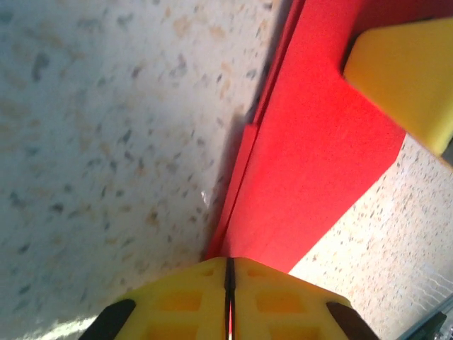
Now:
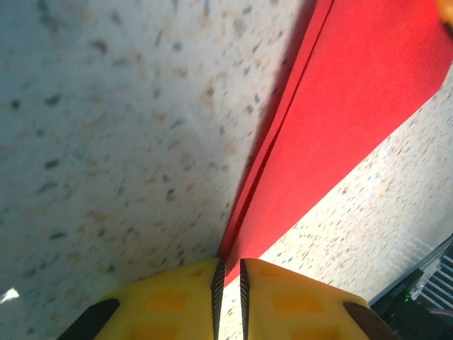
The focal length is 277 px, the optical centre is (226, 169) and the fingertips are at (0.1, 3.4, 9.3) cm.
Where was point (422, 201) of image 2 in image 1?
[438, 235]
